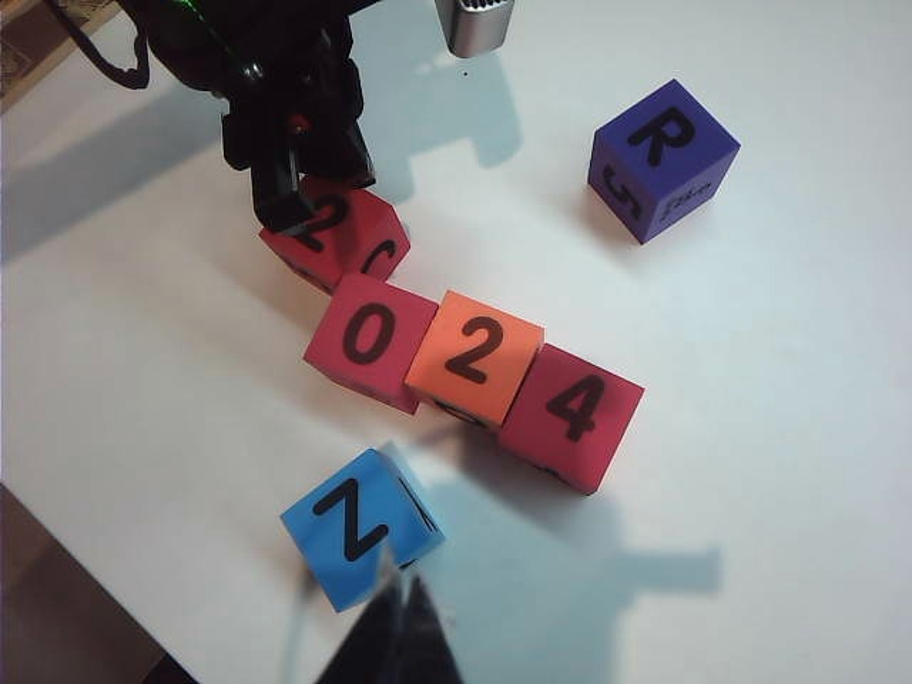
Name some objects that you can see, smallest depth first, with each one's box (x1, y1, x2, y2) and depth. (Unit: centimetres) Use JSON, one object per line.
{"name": "blue cube", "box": [281, 449, 445, 611], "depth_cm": 28.6}
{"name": "orange cube", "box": [405, 291, 544, 428], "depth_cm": 30.1}
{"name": "blue cube", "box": [589, 80, 740, 244], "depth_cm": 32.1}

